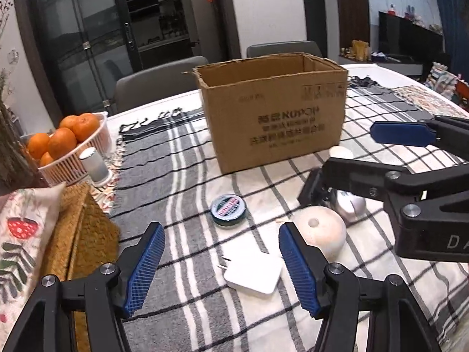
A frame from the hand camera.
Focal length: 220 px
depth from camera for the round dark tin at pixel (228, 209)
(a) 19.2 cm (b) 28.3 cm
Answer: b
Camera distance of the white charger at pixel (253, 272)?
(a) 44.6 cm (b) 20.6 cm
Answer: b
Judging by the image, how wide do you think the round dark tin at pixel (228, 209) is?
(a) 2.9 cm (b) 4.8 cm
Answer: b
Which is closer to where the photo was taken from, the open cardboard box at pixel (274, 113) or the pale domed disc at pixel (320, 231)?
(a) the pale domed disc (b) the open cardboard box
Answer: a
